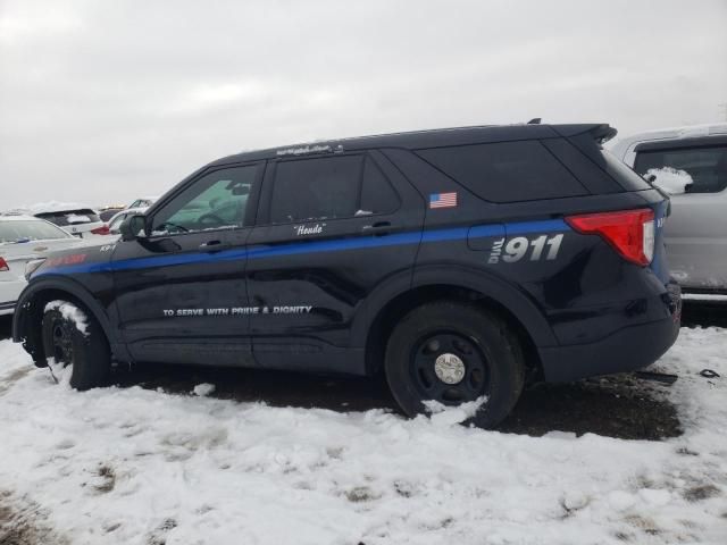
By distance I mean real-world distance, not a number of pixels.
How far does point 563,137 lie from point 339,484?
2266mm

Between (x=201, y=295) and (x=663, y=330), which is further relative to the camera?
(x=201, y=295)

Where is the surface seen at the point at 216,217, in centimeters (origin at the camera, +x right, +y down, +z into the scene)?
(-105, -39, 400)

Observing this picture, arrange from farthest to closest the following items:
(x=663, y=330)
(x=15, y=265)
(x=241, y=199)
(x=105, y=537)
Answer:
1. (x=15, y=265)
2. (x=241, y=199)
3. (x=663, y=330)
4. (x=105, y=537)

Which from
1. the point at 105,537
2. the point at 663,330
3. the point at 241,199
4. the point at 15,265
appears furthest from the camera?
the point at 15,265

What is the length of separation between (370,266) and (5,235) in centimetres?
628

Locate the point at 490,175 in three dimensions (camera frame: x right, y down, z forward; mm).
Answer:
(736, -564, 3254)

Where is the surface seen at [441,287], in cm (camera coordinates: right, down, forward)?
(47, 9, 335)

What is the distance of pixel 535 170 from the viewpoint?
318 cm

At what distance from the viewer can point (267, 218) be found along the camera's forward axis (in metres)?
3.76

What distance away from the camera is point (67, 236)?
26.3 feet

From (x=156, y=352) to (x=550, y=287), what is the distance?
9.45ft

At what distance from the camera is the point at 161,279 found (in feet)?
13.4

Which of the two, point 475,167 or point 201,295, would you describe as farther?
point 201,295

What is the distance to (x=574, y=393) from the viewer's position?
393 cm

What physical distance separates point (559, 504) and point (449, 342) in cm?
108

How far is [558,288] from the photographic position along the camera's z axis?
9.94 ft

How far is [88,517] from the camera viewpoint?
271cm

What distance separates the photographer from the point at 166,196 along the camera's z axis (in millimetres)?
4137

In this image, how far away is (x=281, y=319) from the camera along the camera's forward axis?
3678mm

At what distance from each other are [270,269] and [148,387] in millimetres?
1844

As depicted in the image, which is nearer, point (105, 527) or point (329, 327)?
point (105, 527)

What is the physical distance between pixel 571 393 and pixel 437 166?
6.20 ft
